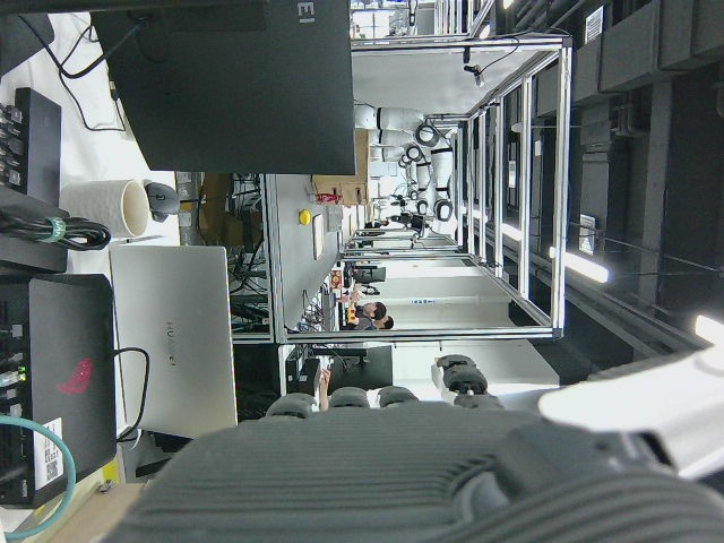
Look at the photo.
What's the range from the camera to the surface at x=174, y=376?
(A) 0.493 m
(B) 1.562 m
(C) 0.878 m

(C) 0.878 m

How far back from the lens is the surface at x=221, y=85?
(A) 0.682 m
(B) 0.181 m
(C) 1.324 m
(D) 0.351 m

(A) 0.682 m

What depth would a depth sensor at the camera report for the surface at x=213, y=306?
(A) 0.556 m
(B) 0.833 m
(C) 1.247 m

(B) 0.833 m

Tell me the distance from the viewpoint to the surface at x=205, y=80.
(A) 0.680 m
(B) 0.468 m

(A) 0.680 m

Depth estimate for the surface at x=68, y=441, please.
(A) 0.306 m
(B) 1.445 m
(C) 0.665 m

(C) 0.665 m

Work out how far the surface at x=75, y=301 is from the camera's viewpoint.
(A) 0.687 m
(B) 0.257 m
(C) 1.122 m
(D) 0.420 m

(A) 0.687 m

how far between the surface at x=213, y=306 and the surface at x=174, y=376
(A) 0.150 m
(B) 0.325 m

(A) 0.150 m

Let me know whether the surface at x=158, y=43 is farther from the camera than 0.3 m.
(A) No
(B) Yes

(B) Yes

